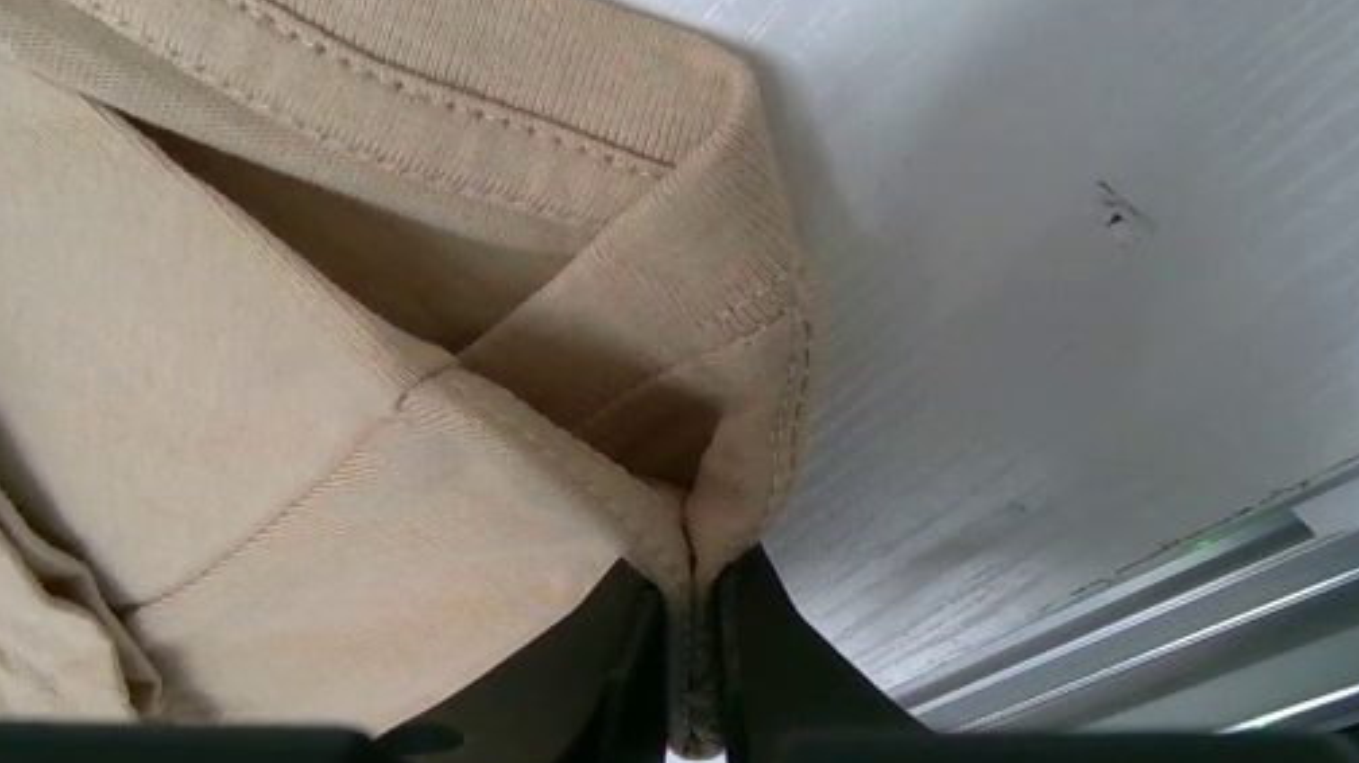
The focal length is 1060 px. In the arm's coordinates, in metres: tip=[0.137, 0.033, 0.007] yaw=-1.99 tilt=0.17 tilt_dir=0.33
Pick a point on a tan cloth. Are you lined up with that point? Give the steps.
Tan cloth: pixel (346, 287)
Spot straight below the gripper: (700, 543)
Gap right in the picture: about -0.040 m
Gap up in the picture: about 0.043 m
Picture right, in the arm's axes = (cos(yaw), sin(yaw)) = (cos(-1.99), sin(-1.99)) = (-0.407, -0.913)
Picture up, in the arm's axes = (-sin(yaw), cos(yaw)) = (0.913, -0.407)
Move = gap right * picture right + gap up * picture up = -0.040 * (-0.407, -0.913) + 0.043 * (0.913, -0.407) = (0.056, 0.019) m
New position = tip + move = (0.137, 0.033) + (0.056, 0.019) = (0.193, 0.052) m
Distance to move = sqrt(0.056^2 + 0.019^2) = 0.059 m
Lined up (within 0.02 m)? 0.059 >= 0.02, so no
